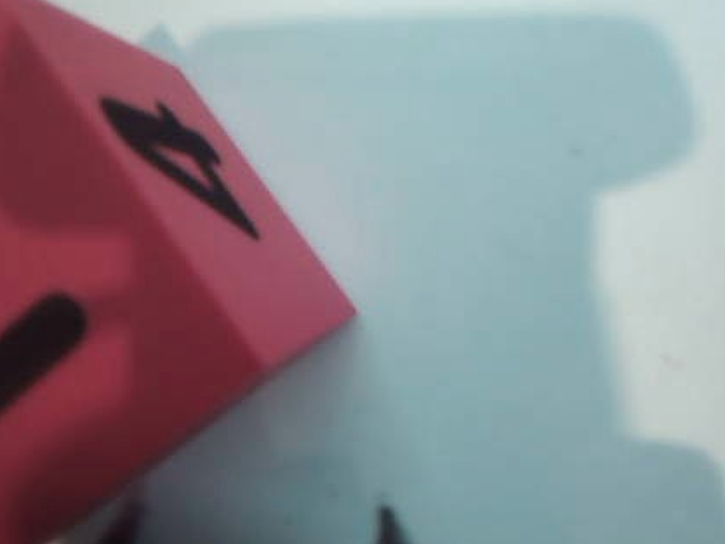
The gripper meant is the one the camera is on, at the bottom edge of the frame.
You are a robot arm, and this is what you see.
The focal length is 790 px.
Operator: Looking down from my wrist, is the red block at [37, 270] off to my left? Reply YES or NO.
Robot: YES
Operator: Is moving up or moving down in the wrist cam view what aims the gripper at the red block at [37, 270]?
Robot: up
